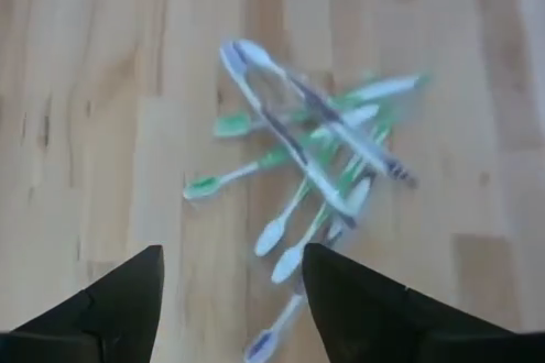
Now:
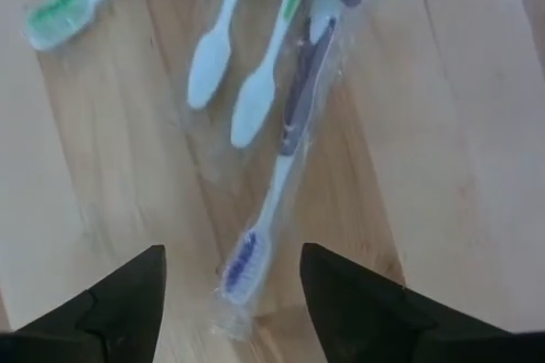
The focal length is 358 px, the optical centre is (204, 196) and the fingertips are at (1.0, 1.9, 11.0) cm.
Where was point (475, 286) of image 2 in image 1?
out of view
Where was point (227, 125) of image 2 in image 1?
[271, 270]
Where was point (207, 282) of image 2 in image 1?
[236, 353]
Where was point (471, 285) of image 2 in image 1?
out of view
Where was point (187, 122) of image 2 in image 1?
[251, 261]
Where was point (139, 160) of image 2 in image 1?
[218, 272]
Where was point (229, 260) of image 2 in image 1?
[252, 343]
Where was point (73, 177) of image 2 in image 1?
[180, 269]
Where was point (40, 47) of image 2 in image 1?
[186, 197]
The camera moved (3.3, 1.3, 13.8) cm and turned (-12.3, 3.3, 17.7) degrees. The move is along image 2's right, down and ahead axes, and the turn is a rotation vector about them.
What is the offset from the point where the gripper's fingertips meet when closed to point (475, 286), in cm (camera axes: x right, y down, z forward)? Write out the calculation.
Match in image 1: out of view, so can't triangulate
Depth by eye ≈ 16.1 cm
Right of the camera = (x - centre x) * depth / focal length = (475 - 204) * 16.1 / 358 = 12.2 cm
Down from the camera = (y - centre y) * depth / focal length = (286 - 196) * 16.1 / 358 = 4.0 cm
From the fingertips = (right, down, depth) - fingertips = (12.2, 4.0, 16.1) - (1.0, 1.9, 11.0) = (11.2, 2.1, 5.1) cm
Between the fingers? no
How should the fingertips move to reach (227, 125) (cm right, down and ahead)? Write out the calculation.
Match in image 1: (271, 270)
Lens distortion: small
Corrected for the turn = (271, 270) rotated by (12.3, -3.3, -17.7) degrees = (256, 173)
Shift in y = 173 - 125 = 48 px
Pixels from centre = 173 - 196 = -23 px
Depth = (focal length * move down - pixels from centre * move ahead) / shift = (358 * 1.3 - (-23) * 13.8) / 48 = (465.4 - (-317.4)) / 48 = 782.8 / 48 = 16.3 cm
Right of the camera = (x - centre x) * depth / focal length = (227 - 204) * 16.3 / 358 = 1.0 cm
Down from the camera = (y - centre y) * depth / focal length = (125 - 196) * 16.3 / 358 = -3.2 cm
From the fingertips = (right, down, depth) - fingertips = (1.0, -3.2, 16.3) - (1.0, 1.9, 11.0) = (0.0, -5.1, 5.3) cm
Between the fingers? no
